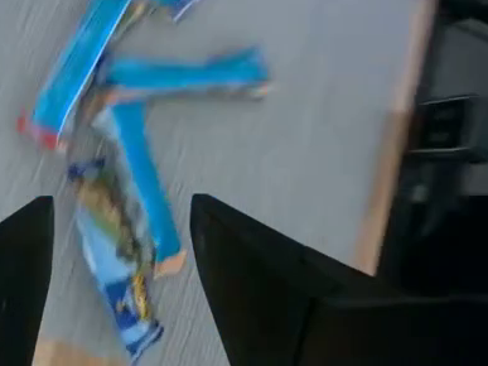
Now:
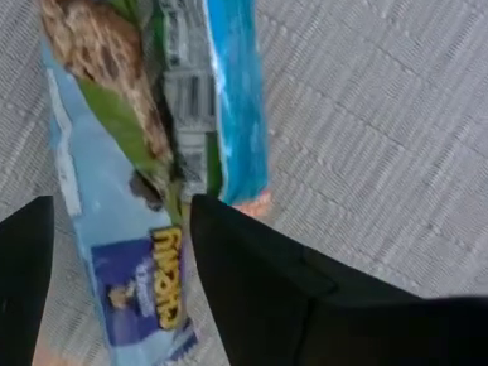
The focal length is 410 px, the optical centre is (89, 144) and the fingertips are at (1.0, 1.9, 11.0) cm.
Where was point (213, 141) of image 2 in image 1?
[150, 231]
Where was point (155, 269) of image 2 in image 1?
[133, 292]
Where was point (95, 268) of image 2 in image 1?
[108, 295]
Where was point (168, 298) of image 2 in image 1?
[143, 305]
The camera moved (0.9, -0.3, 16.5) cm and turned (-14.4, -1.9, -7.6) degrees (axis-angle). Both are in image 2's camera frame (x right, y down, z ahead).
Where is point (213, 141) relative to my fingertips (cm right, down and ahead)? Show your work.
Same point in image 1: (150, 231)
Lens distortion: small
Corrected for the turn = (150, 231) rotated by (14.4, 1.9, 7.6) degrees = (157, 135)
Shift in x = 157 - 213 = -56 px
Pixels from centre = 157 - 89 = 68 px
Depth = (focal length * move right - pixels from centre * move ahead) / shift = (410 * 0.9 - 68 * 16.5) / (-56) = (369 - 1122) / (-56) = -753 / (-56) = 13.4 cm
Right of the camera = (x - centre x) * depth / focal length = (213 - 89) * 13.4 / 410 = 4.1 cm
Down from the camera = (y - centre y) * depth / focal length = (141 - 144) * 13.4 / 410 = -0.1 cm
Offset = (right, down, depth) - fingertips = (4.1, -0.1, 13.4) - (1.0, 1.9, 11.0) = (3.1, -2.0, 2.4) cm
Between the fingers? no
